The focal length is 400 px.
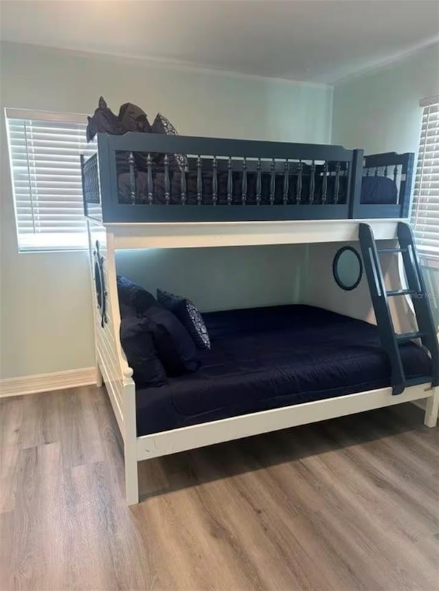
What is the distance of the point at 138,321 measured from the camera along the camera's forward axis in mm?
1927

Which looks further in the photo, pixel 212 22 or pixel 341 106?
pixel 341 106

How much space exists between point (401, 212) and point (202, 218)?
1.41 meters

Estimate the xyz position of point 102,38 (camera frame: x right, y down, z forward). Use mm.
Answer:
(-740, -1626, 2559)

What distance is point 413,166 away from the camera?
260cm

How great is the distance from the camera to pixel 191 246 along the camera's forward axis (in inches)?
82.4

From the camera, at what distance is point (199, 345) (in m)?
2.42

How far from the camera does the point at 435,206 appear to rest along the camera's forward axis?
8.86ft

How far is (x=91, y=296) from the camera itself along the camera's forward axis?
3.13 meters

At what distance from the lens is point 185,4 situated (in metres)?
2.11

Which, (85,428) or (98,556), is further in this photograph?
(85,428)

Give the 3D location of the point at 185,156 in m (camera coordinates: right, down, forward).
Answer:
(-0.17, -0.70, 2.03)

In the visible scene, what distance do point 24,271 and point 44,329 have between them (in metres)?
0.45

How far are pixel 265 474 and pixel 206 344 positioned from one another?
2.58ft

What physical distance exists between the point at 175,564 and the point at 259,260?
248 centimetres

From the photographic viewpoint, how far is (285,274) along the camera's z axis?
374 centimetres

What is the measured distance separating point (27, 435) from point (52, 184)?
173 centimetres

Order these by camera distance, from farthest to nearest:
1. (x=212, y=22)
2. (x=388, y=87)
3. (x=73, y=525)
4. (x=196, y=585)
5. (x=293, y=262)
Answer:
(x=293, y=262)
(x=388, y=87)
(x=212, y=22)
(x=73, y=525)
(x=196, y=585)

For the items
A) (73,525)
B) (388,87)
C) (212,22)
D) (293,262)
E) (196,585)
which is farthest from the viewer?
(293,262)

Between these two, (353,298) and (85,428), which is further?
(353,298)

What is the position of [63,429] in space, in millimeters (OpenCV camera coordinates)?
(-999, 859, 2588)

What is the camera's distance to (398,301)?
2783 mm

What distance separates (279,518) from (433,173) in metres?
2.34
